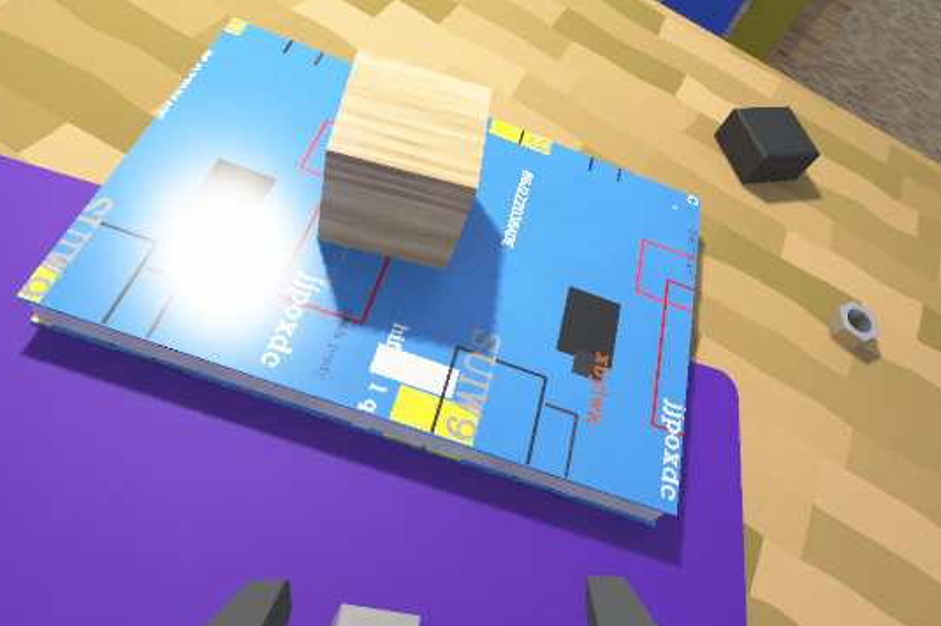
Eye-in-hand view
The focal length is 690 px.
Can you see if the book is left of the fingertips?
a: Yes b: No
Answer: a
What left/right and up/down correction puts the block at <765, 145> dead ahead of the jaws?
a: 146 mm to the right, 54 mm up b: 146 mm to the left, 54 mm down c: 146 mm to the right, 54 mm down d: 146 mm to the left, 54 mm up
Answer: a
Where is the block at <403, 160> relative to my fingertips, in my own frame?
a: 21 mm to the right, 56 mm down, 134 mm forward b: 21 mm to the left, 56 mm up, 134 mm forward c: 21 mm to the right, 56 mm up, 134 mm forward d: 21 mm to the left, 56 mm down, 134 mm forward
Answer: b
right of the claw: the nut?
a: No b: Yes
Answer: b
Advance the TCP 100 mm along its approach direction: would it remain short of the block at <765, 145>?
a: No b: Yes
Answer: b
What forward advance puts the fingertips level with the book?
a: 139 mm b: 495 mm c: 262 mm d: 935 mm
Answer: a
